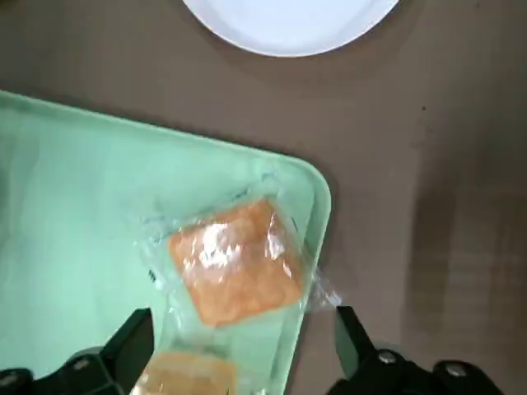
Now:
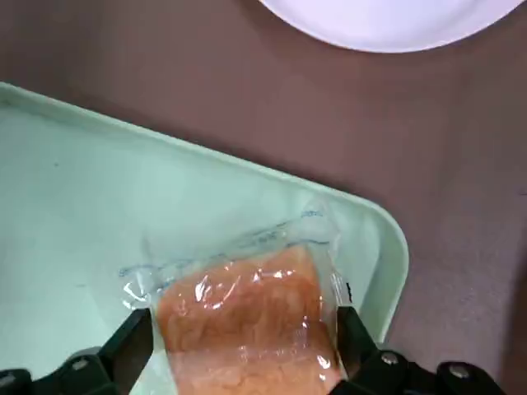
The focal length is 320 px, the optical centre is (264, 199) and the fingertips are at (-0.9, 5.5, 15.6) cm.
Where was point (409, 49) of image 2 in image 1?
[317, 52]
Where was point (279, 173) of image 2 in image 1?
[238, 146]
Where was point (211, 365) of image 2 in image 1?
[205, 273]
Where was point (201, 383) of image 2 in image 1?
[199, 284]
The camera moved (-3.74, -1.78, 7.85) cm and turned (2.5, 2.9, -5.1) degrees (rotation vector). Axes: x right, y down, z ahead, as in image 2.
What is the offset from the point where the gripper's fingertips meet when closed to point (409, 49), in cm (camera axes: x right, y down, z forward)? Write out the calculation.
In image 1: (317, 52)
Lens distortion: small
With the camera's turn undone = (317, 52) rotated by (-2.5, -2.9, 5.1) degrees = (312, 74)
Disparity in x = 312 − 409 = -97 px
Pixels from centre = 312 − 264 = 48 px
Depth = (focal length × move right − pixels from centre × move ahead) ÷ disparity = (320 × (-3.74) − 48 × 7.85) ÷ (-97) = (-1196.8 − 376.8) ÷ (-97) = -1573.6 ÷ (-97) = 16.2 cm
Right of the camera = (x − centre x) × depth ÷ focal length = (409 − 264) × 16.2 ÷ 320 = 7.3 cm
Down from the camera = (y − centre y) × depth ÷ focal length = (49 − 199) × 16.2 ÷ 320 = -7.6 cm
Offset = (right, down, depth) − fingertips = (7.3, -7.6, 16.2) − (-0.9, 5.5, 15.6) = (8.2, -13.1, 0.6) cm
Between the fingers? no
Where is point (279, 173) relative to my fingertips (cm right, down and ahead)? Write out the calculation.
In image 1: (238, 146)
Lens distortion: small
With the camera's turn undone = (238, 146) rotated by (-2.5, -2.9, 5.1) degrees = (226, 157)
Disparity in x = 226 − 279 = -53 px
Pixels from centre = 226 − 264 = -38 px
Depth = (focal length × move right − pixels from centre × move ahead) ÷ disparity = (320 × (-3.74) − (-38) × 7.85) ÷ (-53) = (-1196.8 − (-298.3)) ÷ (-53) = -898.5 ÷ (-53) = 17.0 cm
Right of the camera = (x − centre x) × depth ÷ focal length = (279 − 264) × 17.0 ÷ 320 = 0.8 cm
Down from the camera = (y − centre y) × depth ÷ focal length = (173 − 199) × 17.0 ÷ 320 = -1.4 cm
Offset = (right, down, depth) − fingertips = (0.8, -1.4, 17.0) − (-0.9, 5.5, 15.6) = (1.7, -6.9, 1.4) cm
Between the fingers? no
